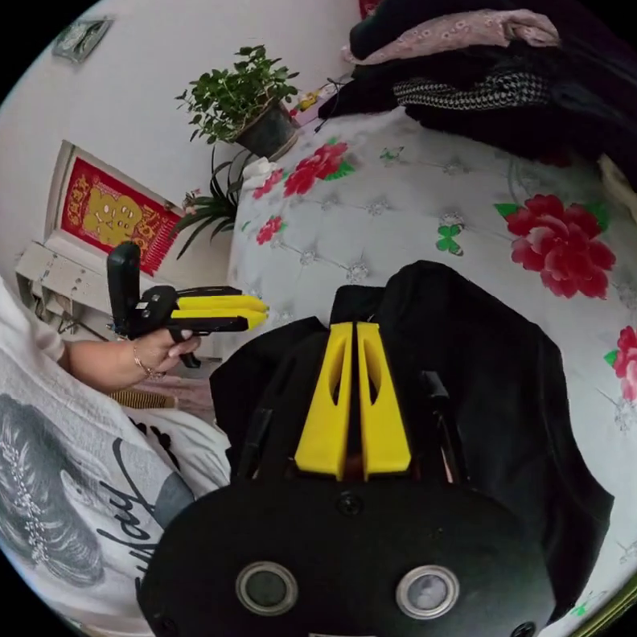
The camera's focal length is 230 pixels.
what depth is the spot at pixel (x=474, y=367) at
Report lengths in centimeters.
19.2 cm
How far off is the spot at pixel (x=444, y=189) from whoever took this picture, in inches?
12.1 in
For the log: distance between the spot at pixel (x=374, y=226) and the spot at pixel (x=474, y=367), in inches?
10.7 in
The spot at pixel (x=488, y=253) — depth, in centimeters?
23.7 cm
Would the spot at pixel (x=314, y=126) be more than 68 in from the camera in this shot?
no
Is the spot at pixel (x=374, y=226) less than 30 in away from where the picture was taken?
yes
